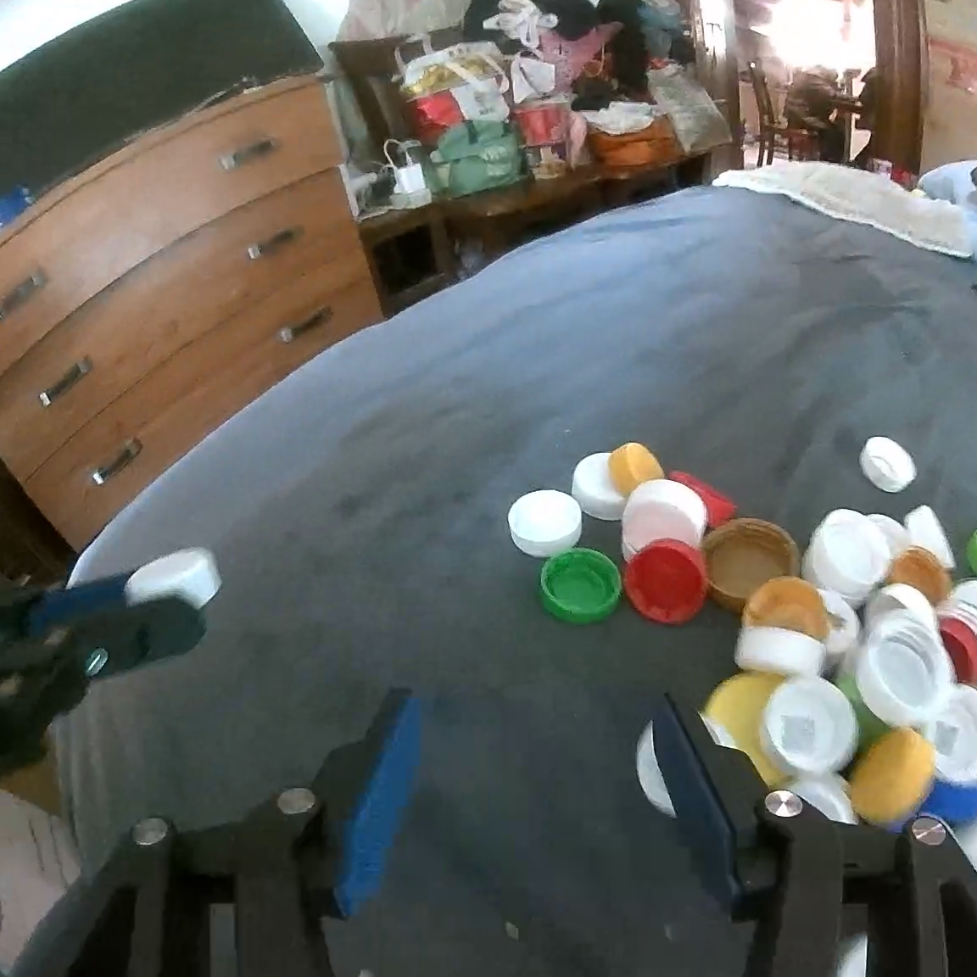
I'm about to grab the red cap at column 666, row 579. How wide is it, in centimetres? 3.0 cm
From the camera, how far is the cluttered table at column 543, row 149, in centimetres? 100.2 cm
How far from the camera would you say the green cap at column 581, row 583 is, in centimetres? 19.3 cm
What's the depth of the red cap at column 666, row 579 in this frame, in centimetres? 17.9 cm
